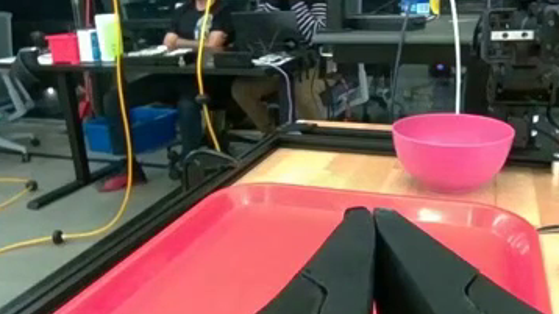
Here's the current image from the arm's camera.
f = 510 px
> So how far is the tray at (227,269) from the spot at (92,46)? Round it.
2.2 m
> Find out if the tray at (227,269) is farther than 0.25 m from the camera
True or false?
true
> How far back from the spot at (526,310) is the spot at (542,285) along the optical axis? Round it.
0.3 m
